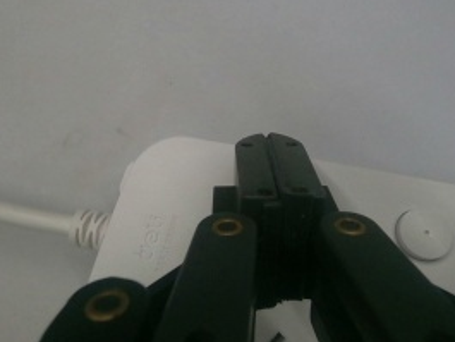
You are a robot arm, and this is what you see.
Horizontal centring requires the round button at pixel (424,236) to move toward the left.
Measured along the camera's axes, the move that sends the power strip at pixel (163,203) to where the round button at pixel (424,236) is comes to 7.3 cm right, 0.8 cm down and 1.0 cm back.
